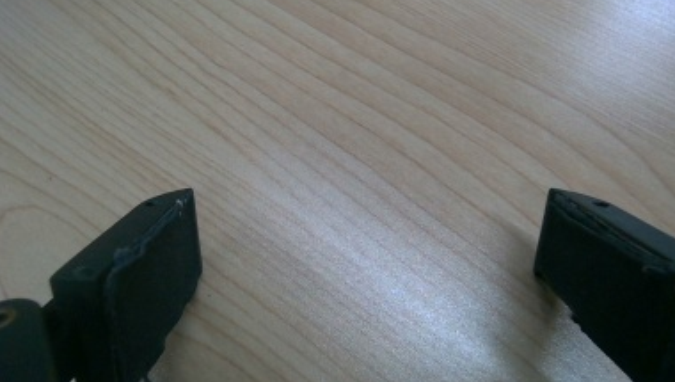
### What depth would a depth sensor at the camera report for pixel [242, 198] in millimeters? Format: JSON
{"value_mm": 110}

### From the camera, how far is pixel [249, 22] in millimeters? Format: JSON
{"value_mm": 142}

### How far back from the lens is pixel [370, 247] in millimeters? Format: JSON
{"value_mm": 104}

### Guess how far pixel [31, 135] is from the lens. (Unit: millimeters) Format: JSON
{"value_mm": 119}

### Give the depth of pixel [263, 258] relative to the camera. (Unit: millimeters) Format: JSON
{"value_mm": 102}

